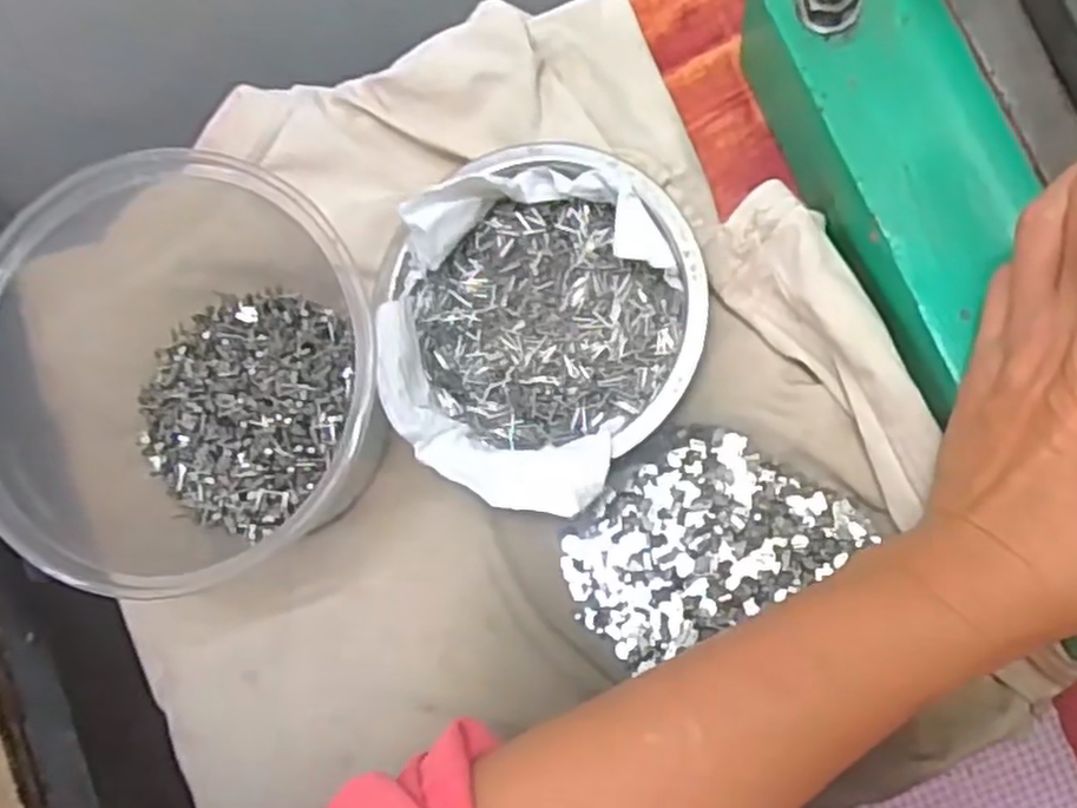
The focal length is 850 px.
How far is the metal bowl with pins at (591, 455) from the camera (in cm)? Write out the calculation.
Opposite edges: (549, 143), (549, 515)
Physical size: about 13.6 cm
Apparent size = 515 - 143 = 372 px
Depth = focal length * physical size / apparent size = 850 * 13.6 / 372 = 31.1 cm
